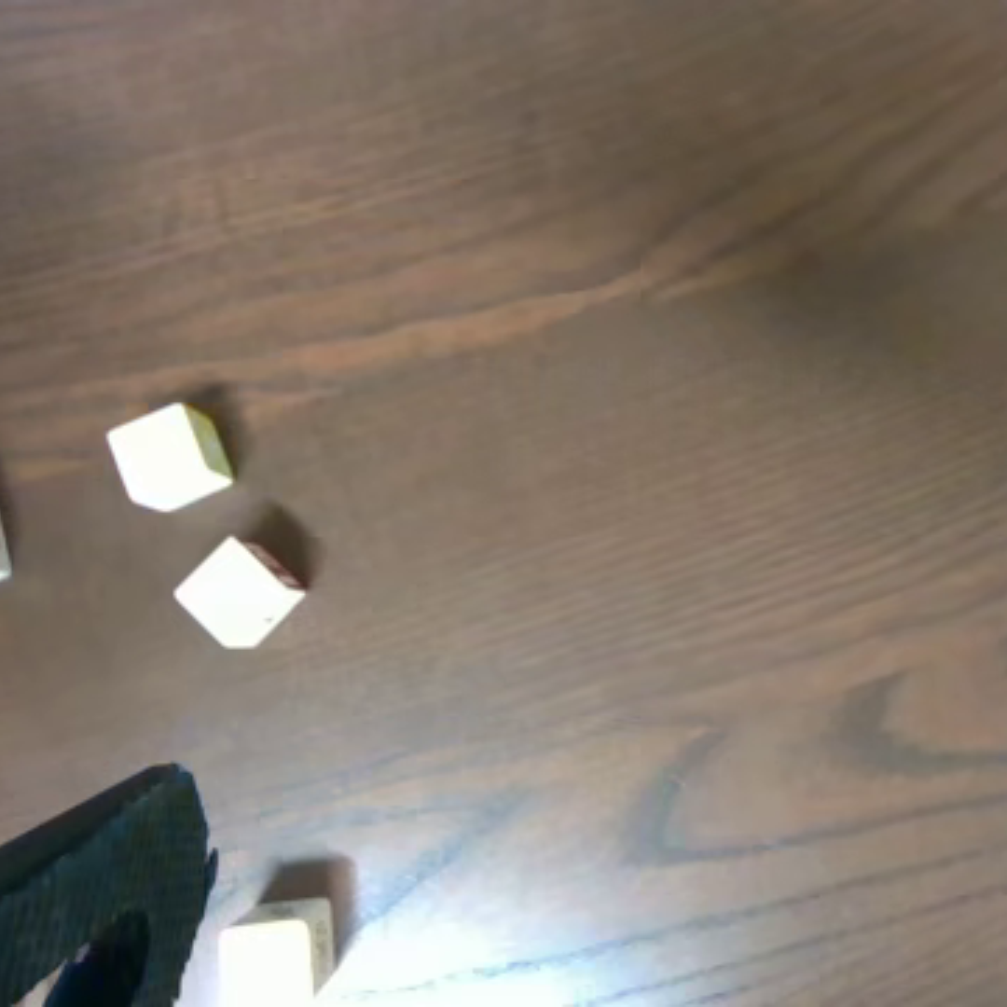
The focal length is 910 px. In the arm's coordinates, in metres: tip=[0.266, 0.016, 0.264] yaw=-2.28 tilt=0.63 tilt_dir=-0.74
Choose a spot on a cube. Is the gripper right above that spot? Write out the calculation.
Cube: at (172, 460)
Spot straight below the gripper: (620, 720)
Error right in the image ≈ -0.173 m
Error up in the image ≈ 0.098 m
Image right, in the arm's axes = (cos(yaw), sin(yaw)) = (cos(-2.28), sin(-2.28)) = (-0.651, -0.759)
Image up, in the arm's axes = (-sin(yaw), cos(yaw)) = (0.759, -0.651)
Move = error right · image right + error up · image up = -0.173 · (-0.651, -0.759) + 0.098 · (0.759, -0.651) = (0.187, 0.068) m
Goal = tip + move = (0.266, 0.016) + (0.187, 0.068) = (0.453, 0.084) m
Length of the move = √(0.187² + 0.068²) = 0.199 m
Lined up (within 0.02 m)? 0.199 ≥ 0.02, so no
